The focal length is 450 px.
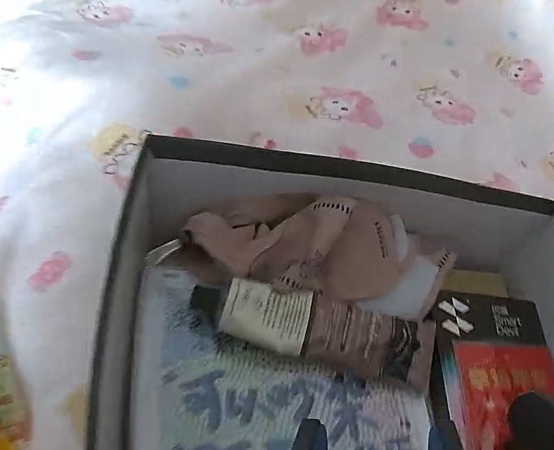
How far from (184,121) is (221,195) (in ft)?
0.47

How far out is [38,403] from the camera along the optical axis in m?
0.23

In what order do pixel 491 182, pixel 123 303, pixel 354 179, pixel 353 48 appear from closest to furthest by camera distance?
1. pixel 123 303
2. pixel 354 179
3. pixel 491 182
4. pixel 353 48

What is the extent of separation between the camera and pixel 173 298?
0.26m

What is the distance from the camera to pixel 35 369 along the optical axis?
0.24m

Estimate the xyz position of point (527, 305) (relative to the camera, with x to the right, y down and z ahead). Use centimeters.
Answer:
(19.0, 5.7, 29.7)

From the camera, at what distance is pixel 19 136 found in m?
0.34

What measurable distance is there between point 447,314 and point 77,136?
329 mm

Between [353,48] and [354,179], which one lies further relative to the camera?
[353,48]

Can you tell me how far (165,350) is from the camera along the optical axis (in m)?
0.23

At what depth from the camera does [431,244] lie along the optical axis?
299 mm

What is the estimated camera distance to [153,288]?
0.848 feet

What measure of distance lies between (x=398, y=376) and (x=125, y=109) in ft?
1.04

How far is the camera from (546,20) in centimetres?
64.0

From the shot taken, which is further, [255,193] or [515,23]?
[515,23]

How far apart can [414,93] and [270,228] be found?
0.34 meters

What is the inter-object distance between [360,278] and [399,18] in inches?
20.14

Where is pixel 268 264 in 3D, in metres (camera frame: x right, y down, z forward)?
(-0.005, 0.023, 0.257)

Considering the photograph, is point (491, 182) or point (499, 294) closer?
point (499, 294)

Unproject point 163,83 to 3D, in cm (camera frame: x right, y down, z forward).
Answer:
(-11.2, -13.7, 40.6)

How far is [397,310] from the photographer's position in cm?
26.2

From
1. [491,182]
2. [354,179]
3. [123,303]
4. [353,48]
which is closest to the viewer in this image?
[123,303]

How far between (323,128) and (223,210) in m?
0.19
